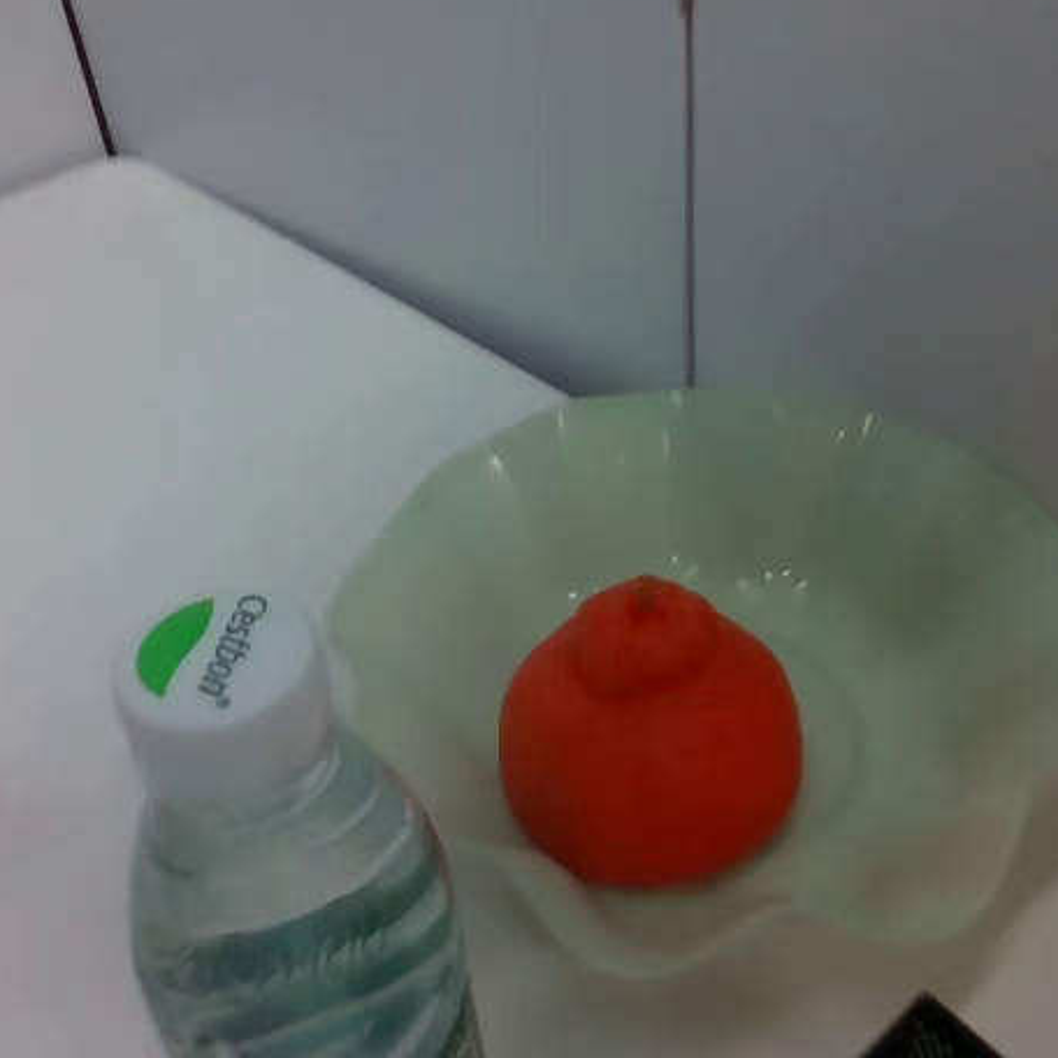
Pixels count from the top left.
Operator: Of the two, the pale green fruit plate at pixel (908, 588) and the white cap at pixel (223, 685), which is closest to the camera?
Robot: The white cap sits closer.
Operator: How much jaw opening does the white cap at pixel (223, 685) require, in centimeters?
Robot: Best guess: 3.3 centimeters.
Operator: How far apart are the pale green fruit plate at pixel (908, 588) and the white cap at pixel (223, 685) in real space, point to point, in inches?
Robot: About 10.8 inches apart.
